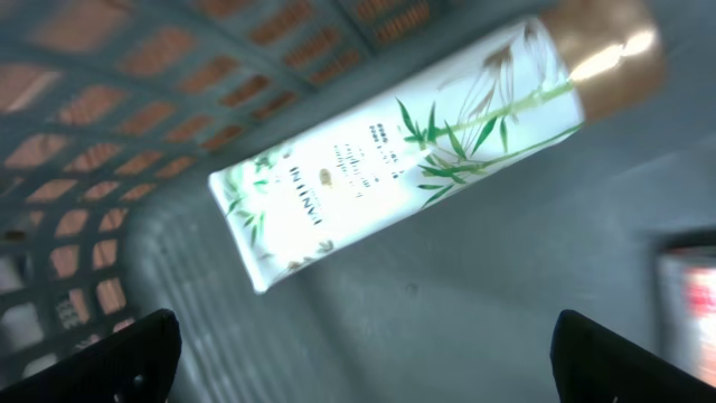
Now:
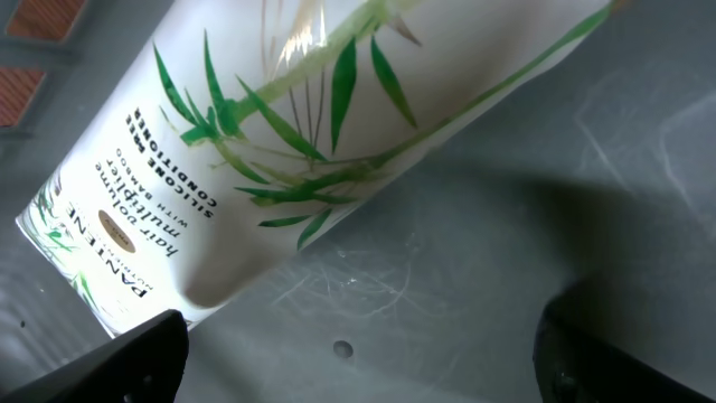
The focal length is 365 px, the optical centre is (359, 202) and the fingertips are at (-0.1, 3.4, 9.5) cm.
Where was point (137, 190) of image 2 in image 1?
[361, 159]
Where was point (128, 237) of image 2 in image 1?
[334, 185]
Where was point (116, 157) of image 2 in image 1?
[354, 142]
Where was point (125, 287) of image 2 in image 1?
[307, 216]
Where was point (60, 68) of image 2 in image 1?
[302, 94]
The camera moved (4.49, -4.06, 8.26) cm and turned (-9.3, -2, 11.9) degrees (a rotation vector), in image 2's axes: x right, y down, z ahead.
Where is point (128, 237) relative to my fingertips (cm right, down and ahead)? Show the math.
In image 1: (334, 185)
Lens distortion: small
Corrected for the turn = (334, 185) rotated by (9.3, 2, -11.9) degrees = (337, 130)
Parallax in x = 337 − 128 = 209 px
Pixels from centre = 337 − 359 = -22 px
Depth = (focal length × move right − pixels from centre × move ahead) / parallax = (365 × 4.49 − (-22) × 8.26) / 209 = (1638.85 − (-181.72)) / 209 = 1820.57 / 209 = 8.7 cm
Right of the camera = (x − centre x) × depth / focal length = (128 − 359) × 8.7 / 365 = -5.5 cm
Down from the camera = (y − centre y) × depth / focal length = (237 − 202) × 8.7 / 365 = 0.8 cm
From the fingertips = (right, down, depth) − fingertips = (-5.5, 0.8, 8.7) − (-0.1, 3.4, 9.5) = (-5.4, -2.6, -0.8) cm
Between the fingers? no
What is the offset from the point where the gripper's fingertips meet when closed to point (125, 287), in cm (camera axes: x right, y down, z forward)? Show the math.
In image 1: (307, 216)
Lens distortion: small
Corrected for the turn = (307, 216) rotated by (9.3, 2, -11.9) degrees = (318, 166)
Parallax in x = 318 − 125 = 193 px
Pixels from centre = 318 − 359 = -41 px
Depth = (focal length × move right − pixels from centre × move ahead) / parallax = (365 × 4.49 − (-41) × 8.26) / 193 = (1638.85 − (-338.66)) / 193 = 1977.51 / 193 = 10.2 cm
Right of the camera = (x − centre x) × depth / focal length = (125 − 359) × 10.2 / 365 = -6.5 cm
Down from the camera = (y − centre y) × depth / focal length = (287 − 202) × 10.2 / 365 = 2.4 cm
From the fingertips = (right, down, depth) − fingertips = (-6.5, 2.4, 10.2) − (-0.1, 3.4, 9.5) = (-6.4, -1.0, 0.7) cm
Between the fingers? no
